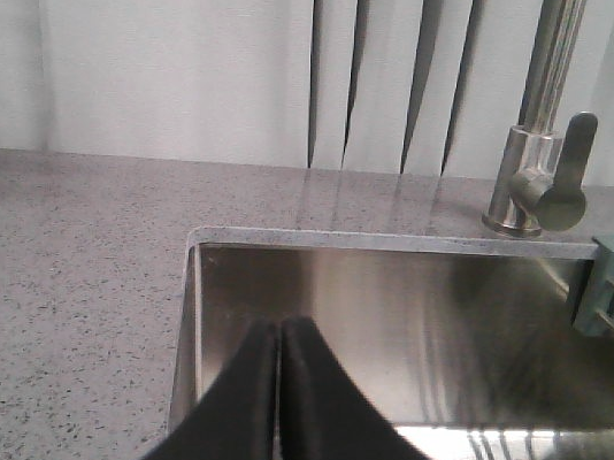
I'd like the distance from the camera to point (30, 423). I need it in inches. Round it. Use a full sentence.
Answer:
From the viewpoint of this photo, point (30, 423) is 10 in away.
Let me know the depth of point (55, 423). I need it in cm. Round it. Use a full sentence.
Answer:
The camera sees point (55, 423) at a depth of 26 cm.
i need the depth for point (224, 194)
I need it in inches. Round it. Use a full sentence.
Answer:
The depth of point (224, 194) is 22 in.
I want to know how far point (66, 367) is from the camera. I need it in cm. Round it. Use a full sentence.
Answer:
The camera sees point (66, 367) at a depth of 29 cm.
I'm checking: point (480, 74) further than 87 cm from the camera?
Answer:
No.
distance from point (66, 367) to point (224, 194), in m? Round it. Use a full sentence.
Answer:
The actual distance between point (66, 367) and point (224, 194) is close to 0.28 m.
